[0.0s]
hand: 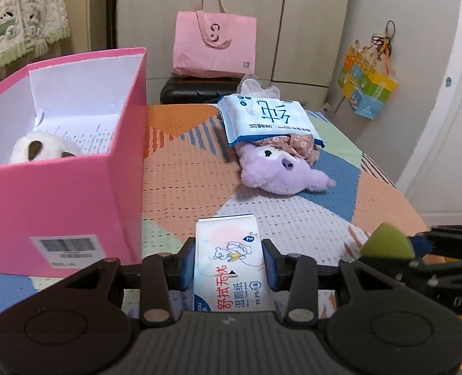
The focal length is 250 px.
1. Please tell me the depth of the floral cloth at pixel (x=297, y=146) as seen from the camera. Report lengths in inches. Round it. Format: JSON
{"value_in": 10}
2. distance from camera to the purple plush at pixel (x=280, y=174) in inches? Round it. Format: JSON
{"value_in": 9}
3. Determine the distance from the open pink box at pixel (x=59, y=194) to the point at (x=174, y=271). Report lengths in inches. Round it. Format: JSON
{"value_in": 3}
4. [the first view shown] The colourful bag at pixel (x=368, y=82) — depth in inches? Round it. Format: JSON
{"value_in": 29}
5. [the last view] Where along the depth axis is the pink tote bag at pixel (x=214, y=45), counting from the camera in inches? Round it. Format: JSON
{"value_in": 32}
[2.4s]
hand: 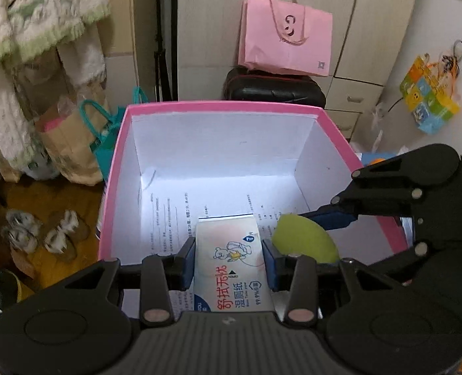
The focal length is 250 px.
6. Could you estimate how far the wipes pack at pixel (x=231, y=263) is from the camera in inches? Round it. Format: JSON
{"value_in": 5}
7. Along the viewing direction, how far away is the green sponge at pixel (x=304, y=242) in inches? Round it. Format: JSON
{"value_in": 6}
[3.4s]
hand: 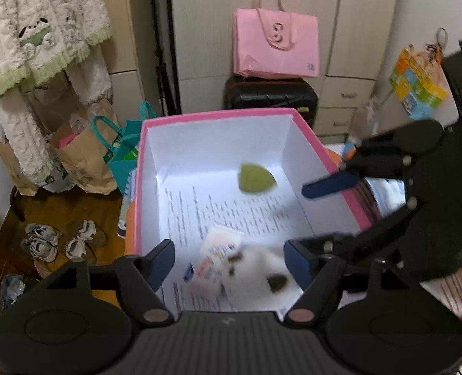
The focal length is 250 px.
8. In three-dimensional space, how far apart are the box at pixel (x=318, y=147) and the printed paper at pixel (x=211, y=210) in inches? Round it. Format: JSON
{"value_in": 6}
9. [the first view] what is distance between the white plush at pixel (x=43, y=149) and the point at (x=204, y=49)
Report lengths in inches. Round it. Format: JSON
{"value_in": 32}
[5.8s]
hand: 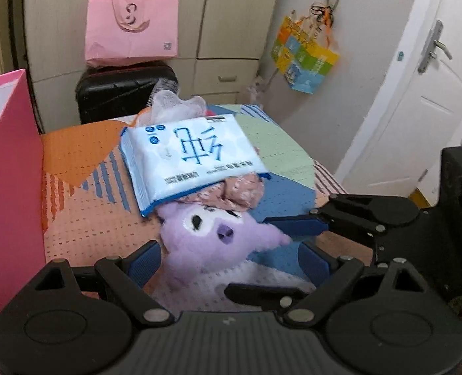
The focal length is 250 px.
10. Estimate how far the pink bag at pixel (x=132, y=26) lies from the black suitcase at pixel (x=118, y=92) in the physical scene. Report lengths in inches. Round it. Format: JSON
{"value_in": 9}
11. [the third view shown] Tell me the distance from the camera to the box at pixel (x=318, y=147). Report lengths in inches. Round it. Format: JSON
{"value_in": 11}
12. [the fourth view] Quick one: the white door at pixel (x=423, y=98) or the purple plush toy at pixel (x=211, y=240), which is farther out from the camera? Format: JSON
{"value": "white door"}
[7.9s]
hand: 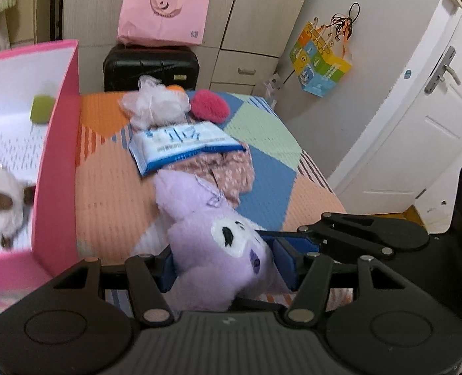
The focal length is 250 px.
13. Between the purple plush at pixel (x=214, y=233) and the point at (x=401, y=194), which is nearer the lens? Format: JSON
{"value": "purple plush at pixel (x=214, y=233)"}
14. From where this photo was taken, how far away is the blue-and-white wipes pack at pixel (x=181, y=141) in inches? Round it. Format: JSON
{"value_in": 11}
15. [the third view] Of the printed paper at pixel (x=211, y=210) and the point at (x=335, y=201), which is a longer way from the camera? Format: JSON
{"value": "printed paper at pixel (x=211, y=210)"}
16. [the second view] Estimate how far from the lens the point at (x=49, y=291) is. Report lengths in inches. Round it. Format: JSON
{"value_in": 2}
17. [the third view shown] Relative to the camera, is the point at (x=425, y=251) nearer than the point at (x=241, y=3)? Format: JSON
{"value": true}
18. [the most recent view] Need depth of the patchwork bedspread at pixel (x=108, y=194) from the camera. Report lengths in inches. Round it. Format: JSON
{"value_in": 9}
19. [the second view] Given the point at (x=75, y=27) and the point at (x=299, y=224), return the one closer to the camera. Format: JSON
{"value": "point at (x=299, y=224)"}
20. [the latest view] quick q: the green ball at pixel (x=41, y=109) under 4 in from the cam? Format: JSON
{"value": false}
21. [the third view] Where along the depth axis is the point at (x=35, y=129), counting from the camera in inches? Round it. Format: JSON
{"value_in": 23}
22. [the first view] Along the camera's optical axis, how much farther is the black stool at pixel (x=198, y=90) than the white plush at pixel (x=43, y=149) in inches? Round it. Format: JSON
{"value_in": 27}
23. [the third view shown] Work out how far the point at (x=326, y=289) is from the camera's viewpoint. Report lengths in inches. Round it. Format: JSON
{"value_in": 3}
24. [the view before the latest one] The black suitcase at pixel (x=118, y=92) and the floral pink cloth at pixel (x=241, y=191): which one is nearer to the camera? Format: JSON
{"value": "floral pink cloth"}
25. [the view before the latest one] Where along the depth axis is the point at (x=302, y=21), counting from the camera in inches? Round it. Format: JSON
{"value_in": 28}
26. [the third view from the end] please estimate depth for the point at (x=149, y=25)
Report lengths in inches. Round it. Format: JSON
{"value_in": 36}
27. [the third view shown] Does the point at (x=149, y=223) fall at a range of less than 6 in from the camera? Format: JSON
{"value": false}
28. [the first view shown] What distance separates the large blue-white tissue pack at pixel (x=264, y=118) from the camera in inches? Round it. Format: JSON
{"value_in": 11}
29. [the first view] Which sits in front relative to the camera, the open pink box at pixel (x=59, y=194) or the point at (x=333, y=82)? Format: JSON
{"value": "open pink box at pixel (x=59, y=194)"}
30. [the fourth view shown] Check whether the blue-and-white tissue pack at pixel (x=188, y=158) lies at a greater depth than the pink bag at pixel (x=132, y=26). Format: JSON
{"value": false}
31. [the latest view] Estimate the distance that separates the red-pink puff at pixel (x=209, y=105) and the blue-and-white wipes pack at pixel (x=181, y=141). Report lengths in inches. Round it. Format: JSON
{"value_in": 4}
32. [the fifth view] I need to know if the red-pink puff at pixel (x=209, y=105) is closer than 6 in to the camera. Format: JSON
{"value": false}
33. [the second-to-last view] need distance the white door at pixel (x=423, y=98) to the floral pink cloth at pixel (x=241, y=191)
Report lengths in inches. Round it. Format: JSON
{"value_in": 37}
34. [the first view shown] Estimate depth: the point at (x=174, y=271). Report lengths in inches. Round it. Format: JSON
{"value_in": 4}
